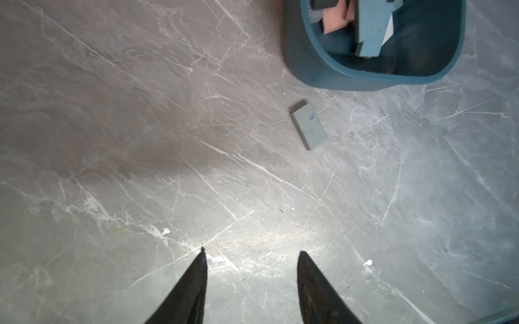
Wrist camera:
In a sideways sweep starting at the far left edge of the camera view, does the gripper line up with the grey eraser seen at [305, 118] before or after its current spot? after
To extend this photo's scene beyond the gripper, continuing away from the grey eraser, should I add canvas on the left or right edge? left
